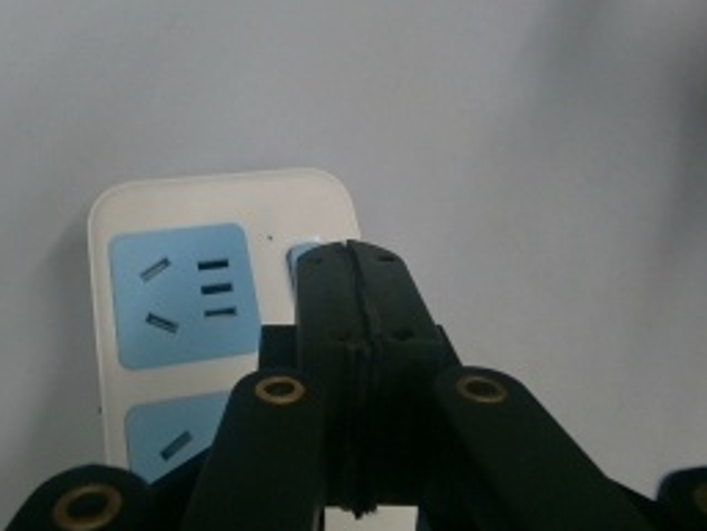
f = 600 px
Estimate the camera's range to pixel (645, 400).
(A) 2.7 in (B) 4.7 in (C) 1.5 in (D) 8.1 in

D

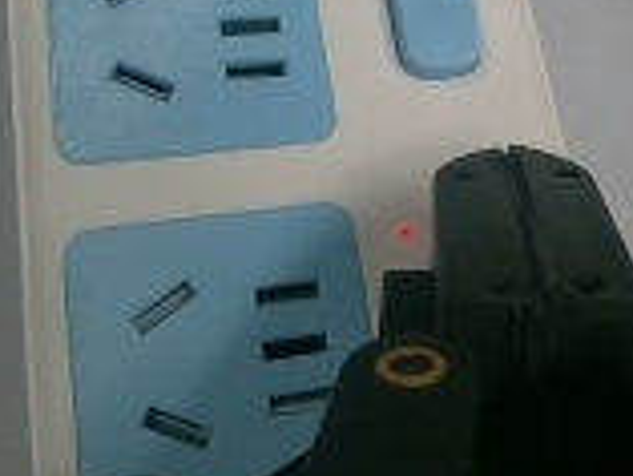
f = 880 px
Estimate the camera's range to the small red light located at (405, 231).
(A) 2.3 in (B) 4.4 in

B

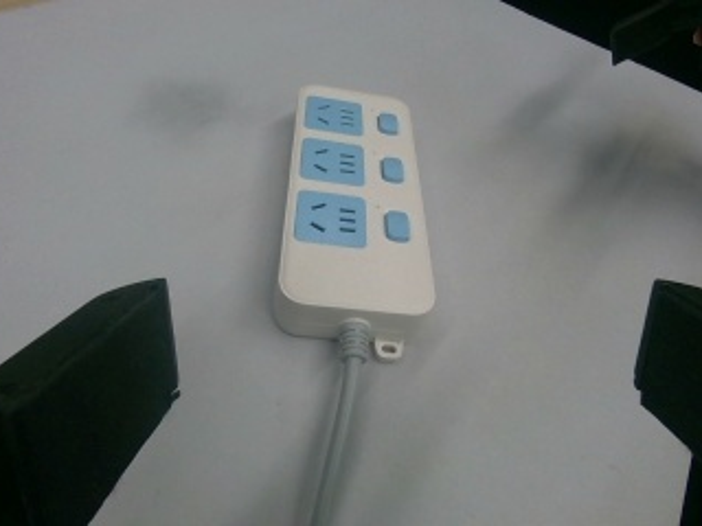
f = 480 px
Estimate the camera's range to pixel (161, 77).
(A) 12.8 in (B) 8.5 in

A

